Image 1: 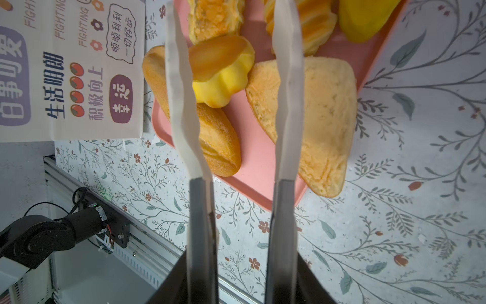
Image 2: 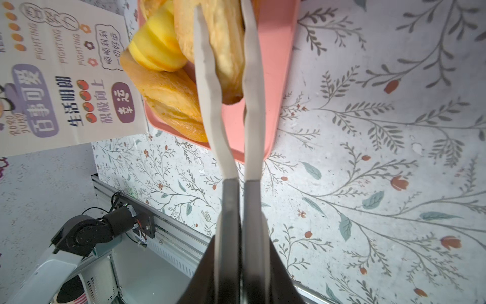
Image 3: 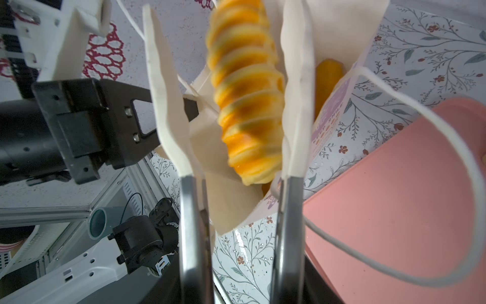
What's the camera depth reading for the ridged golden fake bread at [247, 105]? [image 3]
12.1 centimeters
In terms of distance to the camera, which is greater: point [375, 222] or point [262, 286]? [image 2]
point [375, 222]
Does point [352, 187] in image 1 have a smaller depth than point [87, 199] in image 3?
yes
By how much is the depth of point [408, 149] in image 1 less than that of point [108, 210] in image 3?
30.0 centimeters
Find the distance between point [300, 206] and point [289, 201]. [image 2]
1.4 centimeters
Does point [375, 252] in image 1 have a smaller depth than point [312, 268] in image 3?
no
